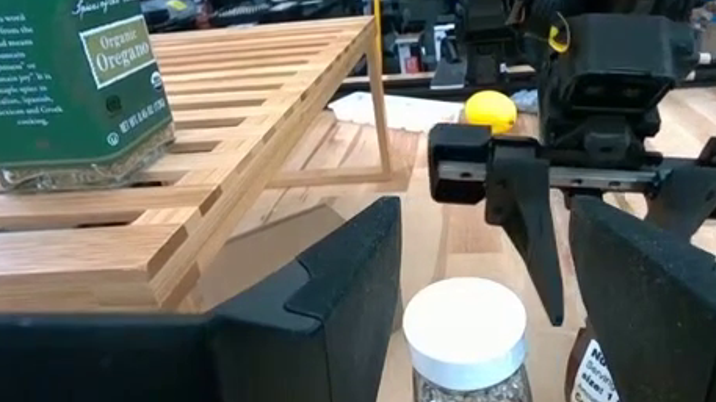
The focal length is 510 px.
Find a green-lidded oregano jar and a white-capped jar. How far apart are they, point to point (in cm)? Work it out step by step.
Green-lidded oregano jar: pixel (33, 16), depth ≈ 14.2 cm
White-capped jar: pixel (464, 315), depth ≈ 19.0 cm
Gap in the image plane ≈ 16.1 cm
Depth gap = 19.0 − 14.2 = 4.8 cm
Straight-line distance = √(gap in the image plane² + depth gap²) = √(16.1² + 4.8²) = 16.8 cm
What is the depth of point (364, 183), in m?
0.53
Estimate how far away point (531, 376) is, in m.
0.29
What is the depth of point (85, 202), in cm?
15.2
